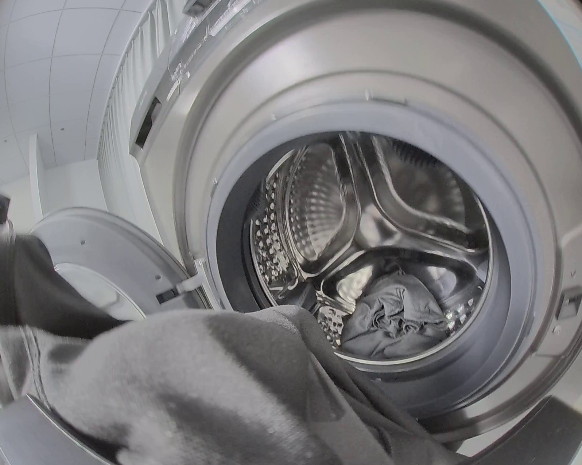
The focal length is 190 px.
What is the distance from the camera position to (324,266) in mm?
487

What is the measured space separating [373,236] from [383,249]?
0.037 metres

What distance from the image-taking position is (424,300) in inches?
10.26

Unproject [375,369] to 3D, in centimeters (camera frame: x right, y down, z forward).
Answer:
(12.2, 19.2, 21.4)

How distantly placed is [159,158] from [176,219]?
0.093 meters

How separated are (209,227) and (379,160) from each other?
1.106 feet

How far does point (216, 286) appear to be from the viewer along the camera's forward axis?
0.797 feet

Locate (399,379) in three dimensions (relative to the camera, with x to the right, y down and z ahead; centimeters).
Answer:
(14.2, 18.5, 18.1)

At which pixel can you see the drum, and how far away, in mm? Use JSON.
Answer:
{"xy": [328, 211], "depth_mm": 439}

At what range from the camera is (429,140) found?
0.082 m

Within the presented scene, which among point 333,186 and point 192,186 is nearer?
point 192,186

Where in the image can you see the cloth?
[212, 391]

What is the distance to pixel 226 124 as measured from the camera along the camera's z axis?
0.159 meters

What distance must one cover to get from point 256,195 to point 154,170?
0.611 feet

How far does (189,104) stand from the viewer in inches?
6.42

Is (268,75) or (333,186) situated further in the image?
(333,186)

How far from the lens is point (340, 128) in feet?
0.344

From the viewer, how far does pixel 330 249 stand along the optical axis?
1.513ft

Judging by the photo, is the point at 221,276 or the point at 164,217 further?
the point at 164,217
